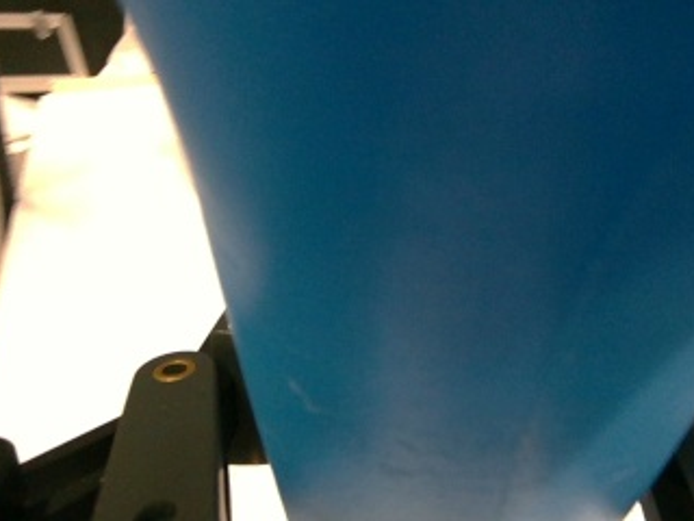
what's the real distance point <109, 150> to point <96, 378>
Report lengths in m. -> Roughly 0.246 m in a straight line.
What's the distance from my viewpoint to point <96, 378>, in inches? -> Around 10.3 in.
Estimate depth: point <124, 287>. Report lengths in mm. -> I'd say 312 mm.
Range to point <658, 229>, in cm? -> I'd estimate 4.0 cm.
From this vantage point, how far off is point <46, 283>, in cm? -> That's 31.0 cm.
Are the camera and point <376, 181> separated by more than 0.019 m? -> Yes
